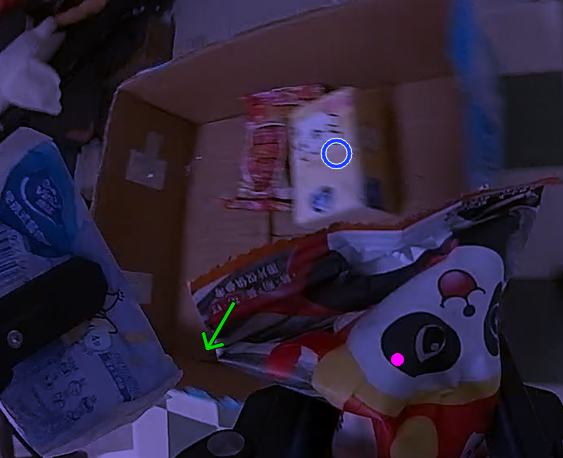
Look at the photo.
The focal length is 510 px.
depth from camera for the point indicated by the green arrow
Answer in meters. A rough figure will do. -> It's roughly 0.46 m from the lens.
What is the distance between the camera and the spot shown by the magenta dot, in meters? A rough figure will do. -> Estimated at 0.08 m.
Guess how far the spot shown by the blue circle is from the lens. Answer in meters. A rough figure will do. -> Its depth is about 0.35 m.
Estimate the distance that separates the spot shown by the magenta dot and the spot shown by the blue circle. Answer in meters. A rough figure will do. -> Estimated: 0.28 m.
